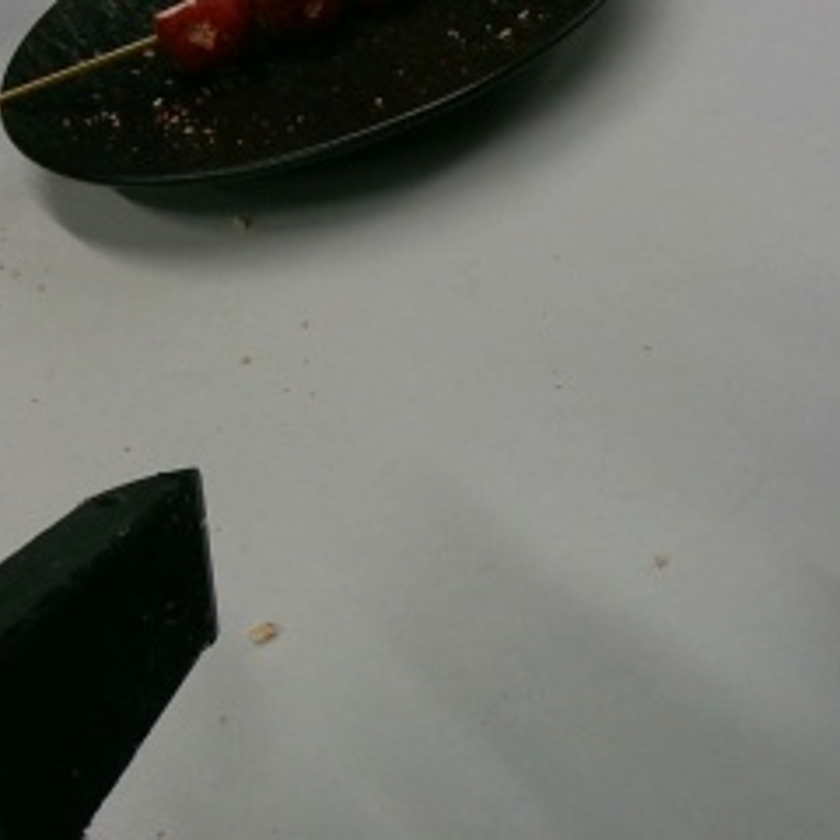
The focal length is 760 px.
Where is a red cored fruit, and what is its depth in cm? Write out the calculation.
Location: (194, 43)
Opposite edges: (159, 35), (246, 35)
Size in pixels = 246 − 159 = 87 px
Real size ≈ 2.5 cm
Depth = focal length × real size / size in pixels = 760 × 2.5 / 87 = 21.8 cm
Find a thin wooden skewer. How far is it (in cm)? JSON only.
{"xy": [141, 43], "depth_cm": 24.9}
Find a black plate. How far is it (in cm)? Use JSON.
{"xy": [131, 127], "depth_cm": 22.1}
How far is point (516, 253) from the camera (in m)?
0.18
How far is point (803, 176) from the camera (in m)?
0.17
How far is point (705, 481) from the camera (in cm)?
13.1
